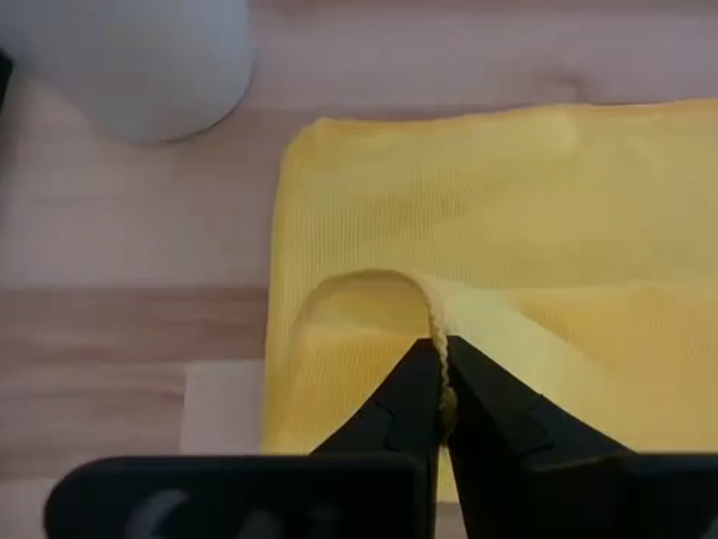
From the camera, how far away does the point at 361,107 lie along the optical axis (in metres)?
0.257

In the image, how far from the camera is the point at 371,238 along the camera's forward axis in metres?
0.228

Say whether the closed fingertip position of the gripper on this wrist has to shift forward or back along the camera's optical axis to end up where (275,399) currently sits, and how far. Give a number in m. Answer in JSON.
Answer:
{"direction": "forward", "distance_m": 0.093}

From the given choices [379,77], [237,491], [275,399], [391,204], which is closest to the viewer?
[237,491]

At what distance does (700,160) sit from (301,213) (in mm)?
208

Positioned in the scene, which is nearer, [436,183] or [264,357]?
[264,357]

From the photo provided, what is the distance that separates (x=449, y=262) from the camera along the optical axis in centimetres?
22.2

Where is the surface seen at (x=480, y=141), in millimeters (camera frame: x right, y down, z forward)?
(63, -65, 245)

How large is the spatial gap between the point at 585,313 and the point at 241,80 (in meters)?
0.202

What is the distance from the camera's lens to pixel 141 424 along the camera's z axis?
0.203 m

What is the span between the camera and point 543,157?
24.2 cm

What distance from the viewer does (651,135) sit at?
24.7 centimetres

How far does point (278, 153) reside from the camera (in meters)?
0.248

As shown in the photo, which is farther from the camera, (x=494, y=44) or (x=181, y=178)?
(x=494, y=44)

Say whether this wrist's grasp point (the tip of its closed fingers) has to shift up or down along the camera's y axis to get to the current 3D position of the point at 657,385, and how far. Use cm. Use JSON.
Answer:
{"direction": "down", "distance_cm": 2.9}

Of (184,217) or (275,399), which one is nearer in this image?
(275,399)

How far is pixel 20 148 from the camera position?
0.252 metres

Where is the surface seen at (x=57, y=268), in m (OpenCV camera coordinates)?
(-0.137, 0.000, 0.229)

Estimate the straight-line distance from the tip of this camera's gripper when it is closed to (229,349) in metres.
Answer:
0.129

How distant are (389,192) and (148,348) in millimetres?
129

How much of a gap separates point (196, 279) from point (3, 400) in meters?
0.090

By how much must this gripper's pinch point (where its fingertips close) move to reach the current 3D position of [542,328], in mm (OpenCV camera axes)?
(62, 5, 97)

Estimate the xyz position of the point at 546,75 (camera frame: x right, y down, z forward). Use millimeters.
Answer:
(104, -107, 262)

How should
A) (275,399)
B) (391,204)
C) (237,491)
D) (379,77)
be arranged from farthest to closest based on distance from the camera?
1. (379,77)
2. (391,204)
3. (275,399)
4. (237,491)

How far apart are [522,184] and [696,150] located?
0.325 ft

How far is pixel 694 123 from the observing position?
0.249 meters

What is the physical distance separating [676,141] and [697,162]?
15 millimetres
